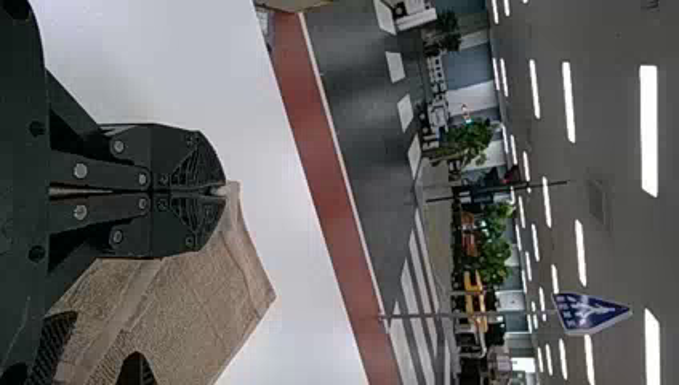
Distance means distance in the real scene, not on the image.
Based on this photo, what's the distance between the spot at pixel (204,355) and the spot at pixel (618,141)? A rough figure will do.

Straight-line distance, the spot at pixel (204,355) to the spot at pixel (618,141): 4.9 m.

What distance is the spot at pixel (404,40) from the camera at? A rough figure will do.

The photo places the spot at pixel (404,40) at a depth of 9.2 m.

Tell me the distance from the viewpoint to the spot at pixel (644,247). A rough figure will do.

The spot at pixel (644,247) appears at a camera distance of 3.7 m.

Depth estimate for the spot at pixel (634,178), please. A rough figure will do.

The spot at pixel (634,178) has a depth from the camera of 3.7 m.

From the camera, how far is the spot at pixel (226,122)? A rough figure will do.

The camera sees the spot at pixel (226,122) at a depth of 0.4 m.

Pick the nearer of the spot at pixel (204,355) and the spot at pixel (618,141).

Of the spot at pixel (618,141) and the spot at pixel (204,355), the one nearer the lens is the spot at pixel (204,355).

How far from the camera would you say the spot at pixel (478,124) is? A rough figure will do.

Looking through the camera, the spot at pixel (478,124) is about 8.9 m away.

